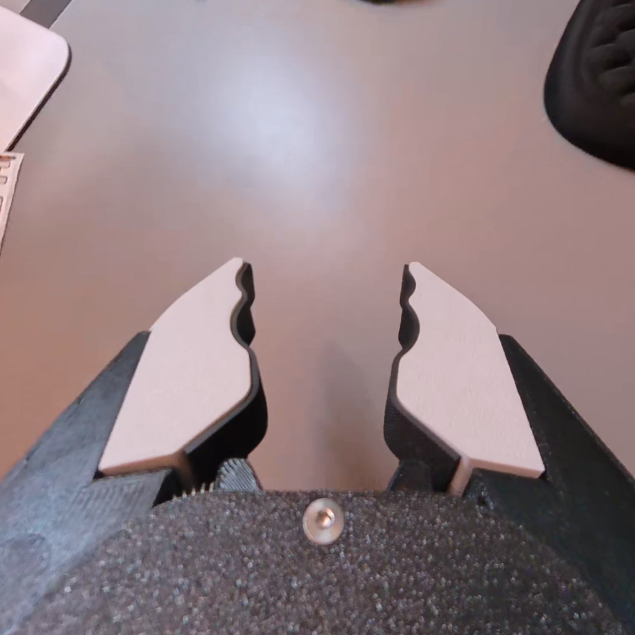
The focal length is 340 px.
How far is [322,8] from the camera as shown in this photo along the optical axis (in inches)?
8.63

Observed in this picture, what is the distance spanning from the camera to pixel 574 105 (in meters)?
0.158

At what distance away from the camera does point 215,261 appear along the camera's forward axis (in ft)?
0.718

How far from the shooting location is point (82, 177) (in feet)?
0.842

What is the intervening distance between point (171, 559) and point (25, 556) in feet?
0.073

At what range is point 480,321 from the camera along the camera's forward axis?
0.094 metres

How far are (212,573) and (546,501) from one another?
52 mm

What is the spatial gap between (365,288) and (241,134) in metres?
0.140

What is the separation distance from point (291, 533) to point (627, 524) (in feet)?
0.172

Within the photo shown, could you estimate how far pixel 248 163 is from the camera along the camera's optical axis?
0.220 m

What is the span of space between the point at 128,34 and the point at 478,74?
0.278 meters

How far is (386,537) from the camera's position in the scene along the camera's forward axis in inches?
1.98

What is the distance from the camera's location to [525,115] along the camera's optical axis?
0.580 ft

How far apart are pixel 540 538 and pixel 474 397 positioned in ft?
0.086

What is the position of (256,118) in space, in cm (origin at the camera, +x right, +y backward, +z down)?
(-4.2, -22.3, -13.9)

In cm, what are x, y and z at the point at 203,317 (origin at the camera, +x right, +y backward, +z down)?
(-3.1, -9.6, -0.1)

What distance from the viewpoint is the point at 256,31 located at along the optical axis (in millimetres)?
231

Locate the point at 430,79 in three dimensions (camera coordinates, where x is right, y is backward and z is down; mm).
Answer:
(70, -193, -149)
